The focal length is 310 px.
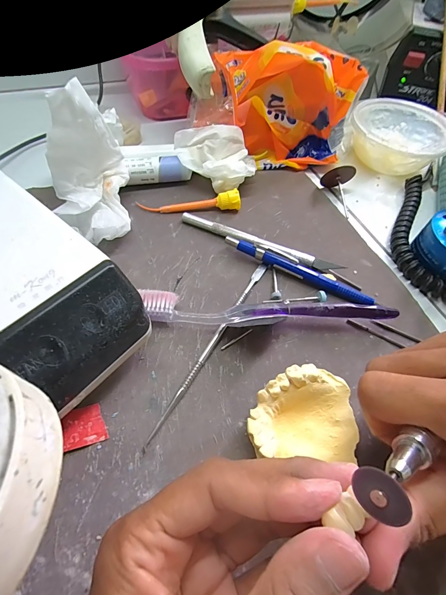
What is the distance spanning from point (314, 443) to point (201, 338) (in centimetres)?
9.2

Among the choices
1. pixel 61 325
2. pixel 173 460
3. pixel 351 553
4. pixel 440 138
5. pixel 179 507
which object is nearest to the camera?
pixel 351 553

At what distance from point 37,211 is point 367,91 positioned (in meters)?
0.47

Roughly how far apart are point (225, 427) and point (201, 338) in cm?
5.8

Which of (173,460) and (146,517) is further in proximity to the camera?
(173,460)

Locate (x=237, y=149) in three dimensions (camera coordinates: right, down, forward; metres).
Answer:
(0.014, -0.142, 0.293)

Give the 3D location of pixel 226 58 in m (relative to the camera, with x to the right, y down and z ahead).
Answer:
(0.003, -0.214, 0.274)

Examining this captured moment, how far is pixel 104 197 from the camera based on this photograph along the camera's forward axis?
24.2 centimetres

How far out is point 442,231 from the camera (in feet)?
0.77

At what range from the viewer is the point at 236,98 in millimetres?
279

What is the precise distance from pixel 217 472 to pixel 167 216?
210 millimetres

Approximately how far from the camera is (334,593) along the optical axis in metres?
0.09

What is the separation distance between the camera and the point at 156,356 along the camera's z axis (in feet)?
0.65

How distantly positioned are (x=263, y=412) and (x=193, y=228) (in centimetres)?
16.1

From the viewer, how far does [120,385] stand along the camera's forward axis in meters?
0.19

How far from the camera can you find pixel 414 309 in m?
0.24

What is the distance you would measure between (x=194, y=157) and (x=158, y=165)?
1.34 inches

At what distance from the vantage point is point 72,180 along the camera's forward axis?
225mm

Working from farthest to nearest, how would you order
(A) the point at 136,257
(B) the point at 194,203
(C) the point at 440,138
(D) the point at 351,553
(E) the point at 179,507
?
(C) the point at 440,138
(B) the point at 194,203
(A) the point at 136,257
(E) the point at 179,507
(D) the point at 351,553

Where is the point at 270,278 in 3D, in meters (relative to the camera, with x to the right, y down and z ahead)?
(0.037, -0.015, 0.241)

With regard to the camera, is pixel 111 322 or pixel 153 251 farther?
pixel 153 251

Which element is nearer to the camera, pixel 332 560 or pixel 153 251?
pixel 332 560

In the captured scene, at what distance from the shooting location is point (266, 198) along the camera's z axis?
0.29 metres
